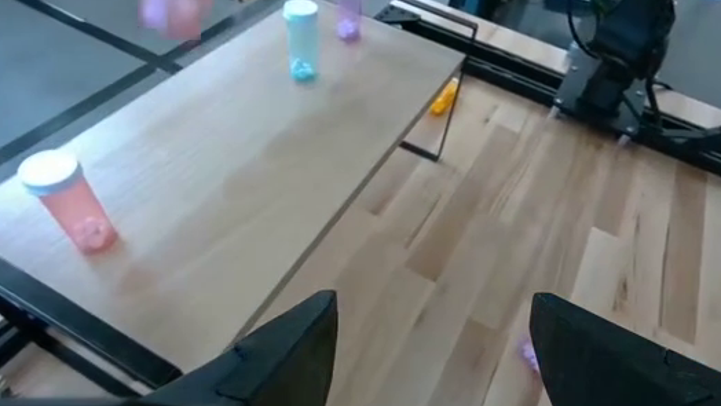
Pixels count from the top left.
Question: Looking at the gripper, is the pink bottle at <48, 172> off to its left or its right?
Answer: Left

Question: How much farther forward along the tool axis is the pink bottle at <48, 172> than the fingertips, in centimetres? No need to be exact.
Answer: 13 cm

